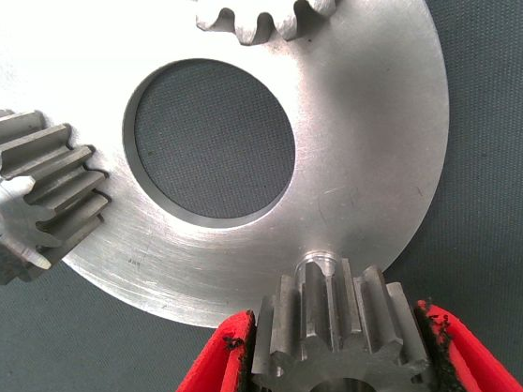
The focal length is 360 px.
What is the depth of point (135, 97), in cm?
10.0
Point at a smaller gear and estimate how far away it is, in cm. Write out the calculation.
Location: (340, 367)
Endpoints: (255, 350), (425, 350)
Span in the image = 425 − 255 = 170 px
Real span ≈ 3.6 cm
Depth = focal length × real span ÷ span in the image = 360 × 3.6 ÷ 170 = 7.6 cm
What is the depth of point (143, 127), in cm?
10.8
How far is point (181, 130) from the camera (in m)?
0.109
